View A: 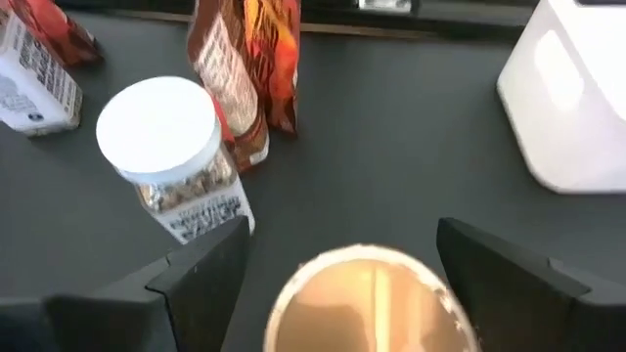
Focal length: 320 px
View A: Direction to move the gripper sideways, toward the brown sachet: left.
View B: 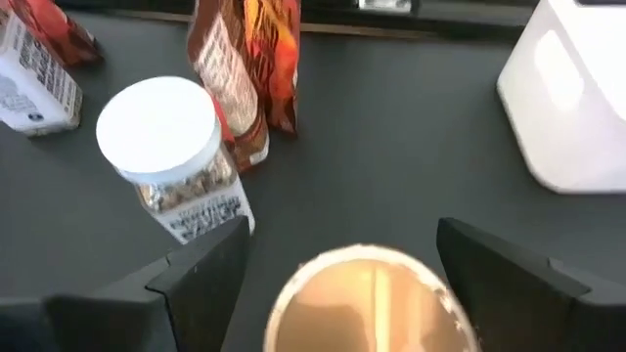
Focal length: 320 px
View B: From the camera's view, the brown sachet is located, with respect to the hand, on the left.
